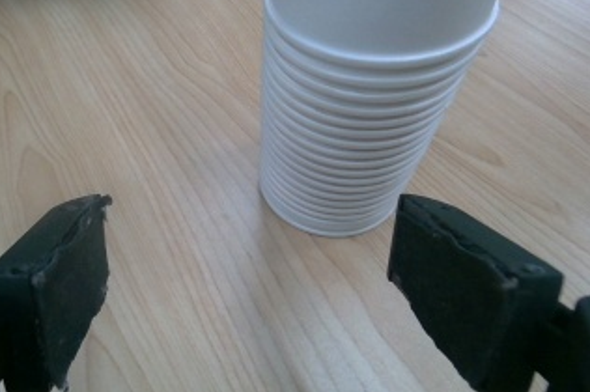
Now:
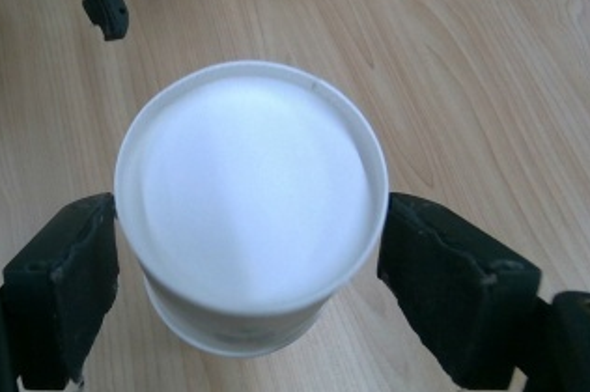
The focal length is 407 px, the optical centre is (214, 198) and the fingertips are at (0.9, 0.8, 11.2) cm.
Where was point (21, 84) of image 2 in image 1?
[42, 67]
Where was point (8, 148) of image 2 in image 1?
[40, 118]
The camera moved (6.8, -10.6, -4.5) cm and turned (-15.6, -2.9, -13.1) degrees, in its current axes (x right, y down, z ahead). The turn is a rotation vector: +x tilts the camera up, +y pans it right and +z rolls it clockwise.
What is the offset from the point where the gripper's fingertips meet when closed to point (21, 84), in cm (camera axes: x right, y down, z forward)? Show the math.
Match in image 1: (42, 67)
Lens distortion: small
With the camera's turn undone = (42, 67) rotated by (15.6, 2.9, 13.1) degrees = (94, -106)
Shift in y = -106 − 84 = -190 px
Pixels from centre = -106 − 198 = -304 px
Depth = (focal length × move down − pixels from centre × move ahead) ÷ shift = (407 × (-10.6) − (-304) × (-4.5)) ÷ (-190) = (-4314.2 − 1368) ÷ (-190) = -5682.2 ÷ (-190) = 29.9 cm
Right of the camera ≈ -14.3 cm
Down from the camera ≈ -8.5 cm
From the fingertips = (right, down, depth) − fingertips = (-14.3, -8.5, 29.9) − (0.9, 0.8, 11.2) = (-15.2, -9.3, 18.7) cm
Between the fingers? no
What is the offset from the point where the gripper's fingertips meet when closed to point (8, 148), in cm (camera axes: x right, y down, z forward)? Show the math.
Match in image 1: (40, 118)
Lens distortion: small
With the camera's turn undone = (40, 118) rotated by (15.6, 2.9, 13.1) degrees = (84, -43)
Shift in y = -43 − 148 = -191 px
Pixels from centre = -43 − 198 = -241 px
Depth = (focal length × move down − pixels from centre × move ahead) ÷ shift = (407 × (-10.6) − (-241) × (-4.5)) ÷ (-191) = (-4314.2 − 1084.5) ÷ (-191) = -5398.7 ÷ (-191) = 28.3 cm
Right of the camera = (x − centre x) × depth ÷ focal length = (8 − 214) × 28.3 ÷ 407 = -14.3 cm
Down from the camera = (y − centre y) × depth ÷ focal length = (148 − 198) × 28.3 ÷ 407 = -3.5 cm
From the fingertips = (right, down, depth) − fingertips = (-14.3, -3.5, 28.3) − (0.9, 0.8, 11.2) = (-15.2, -4.3, 17.1) cm
Between the fingers? no
